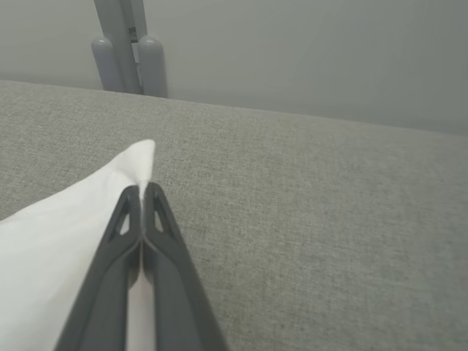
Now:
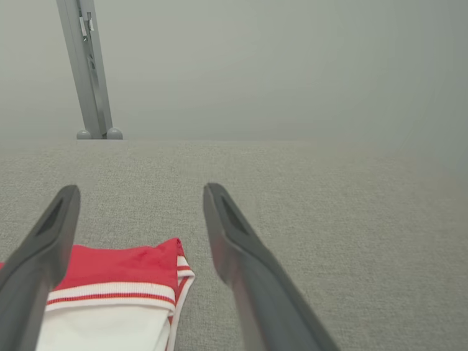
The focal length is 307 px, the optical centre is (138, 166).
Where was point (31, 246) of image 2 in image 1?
on the gripper
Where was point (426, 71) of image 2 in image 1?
out of view
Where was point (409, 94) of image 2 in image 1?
out of view
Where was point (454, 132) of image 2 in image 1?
out of view
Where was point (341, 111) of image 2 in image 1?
out of view
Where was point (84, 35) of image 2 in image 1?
out of view
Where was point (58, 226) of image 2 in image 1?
on the gripper
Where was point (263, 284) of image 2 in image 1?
on the gripper
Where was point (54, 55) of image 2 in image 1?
out of view
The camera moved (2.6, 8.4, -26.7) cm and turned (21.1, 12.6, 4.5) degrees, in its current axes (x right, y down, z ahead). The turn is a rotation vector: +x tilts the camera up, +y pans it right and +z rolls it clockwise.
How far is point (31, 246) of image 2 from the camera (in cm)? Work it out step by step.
In image 1: it moves with the camera, so can't triangulate
Estimated depth ≈ 7.8 cm
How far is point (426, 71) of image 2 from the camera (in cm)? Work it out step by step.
In image 1: out of view, so can't triangulate
Estimated depth ≈ 53.1 cm
